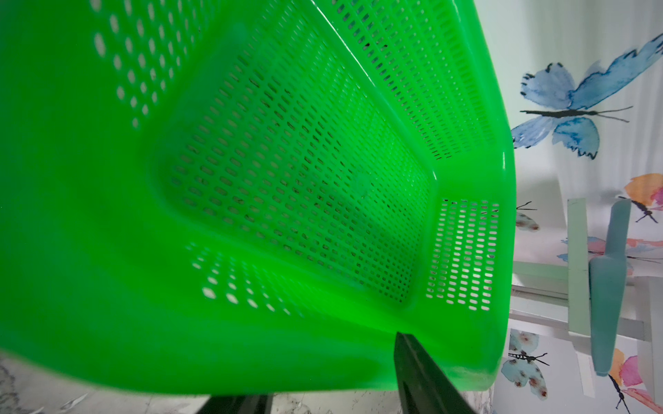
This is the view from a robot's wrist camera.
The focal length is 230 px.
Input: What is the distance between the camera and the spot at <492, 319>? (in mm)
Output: 255 millimeters
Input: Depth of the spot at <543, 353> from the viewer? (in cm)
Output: 58.9 centimeters
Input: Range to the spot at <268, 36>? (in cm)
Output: 17.0 centimeters
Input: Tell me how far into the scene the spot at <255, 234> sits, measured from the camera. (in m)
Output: 0.164 meters
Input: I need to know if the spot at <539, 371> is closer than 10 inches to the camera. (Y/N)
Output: N
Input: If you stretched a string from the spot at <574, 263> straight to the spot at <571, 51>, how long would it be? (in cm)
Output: 21.0 centimeters
